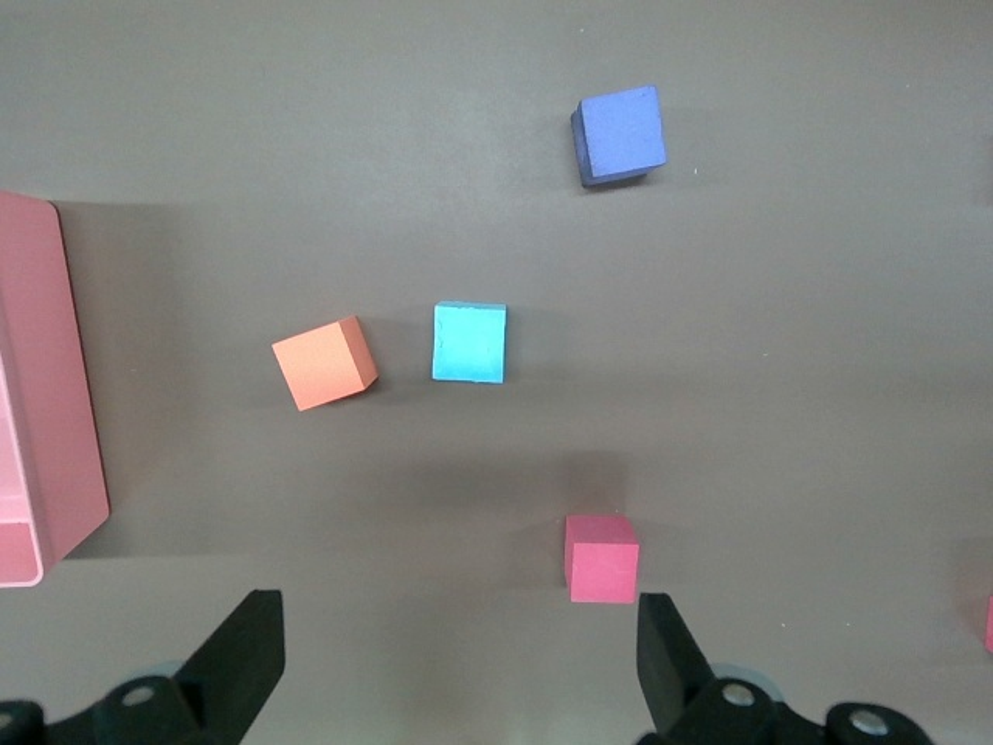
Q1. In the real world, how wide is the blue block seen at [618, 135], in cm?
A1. Approximately 6.9 centimetres.

